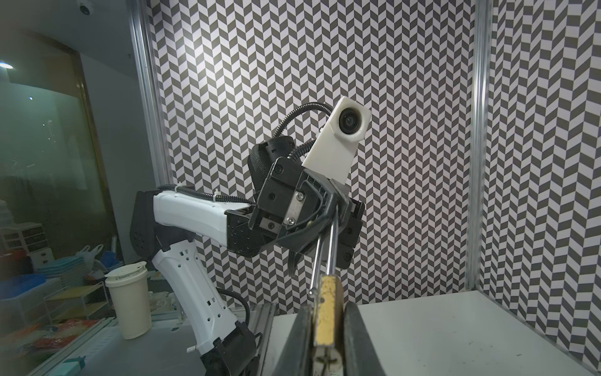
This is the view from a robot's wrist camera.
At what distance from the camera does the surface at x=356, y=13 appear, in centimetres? 62.6 centimeters
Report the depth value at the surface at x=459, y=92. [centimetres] 68.8 centimeters
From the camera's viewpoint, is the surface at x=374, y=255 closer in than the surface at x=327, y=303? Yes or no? no
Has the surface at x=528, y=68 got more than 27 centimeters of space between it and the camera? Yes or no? yes
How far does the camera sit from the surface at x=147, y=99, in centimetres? 58.9 centimeters
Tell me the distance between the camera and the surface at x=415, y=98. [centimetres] 68.1 centimeters
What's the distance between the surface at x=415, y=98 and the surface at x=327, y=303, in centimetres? 75.7 centimeters
